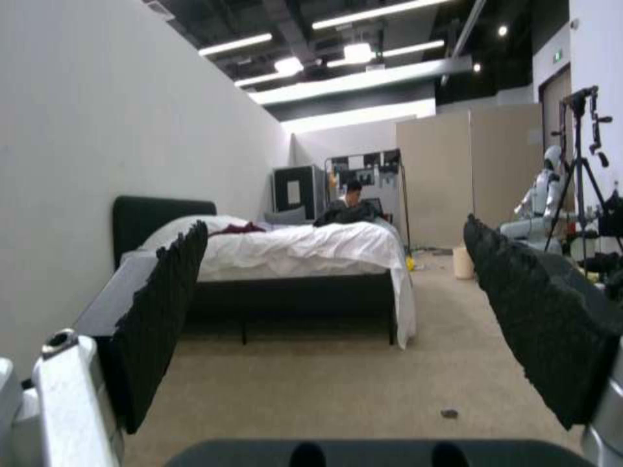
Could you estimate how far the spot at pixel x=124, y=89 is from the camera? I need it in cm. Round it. Roughly 255 cm from the viewpoint.
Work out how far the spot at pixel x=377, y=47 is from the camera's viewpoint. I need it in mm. The depth is 8047 mm.
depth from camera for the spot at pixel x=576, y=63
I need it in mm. Maybe 4212 mm.
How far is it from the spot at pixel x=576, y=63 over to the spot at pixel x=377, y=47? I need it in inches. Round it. ~184 in
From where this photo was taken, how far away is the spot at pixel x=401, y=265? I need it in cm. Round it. Roughly 186 cm from the viewpoint.
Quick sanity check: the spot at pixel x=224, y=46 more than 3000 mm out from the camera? Yes.
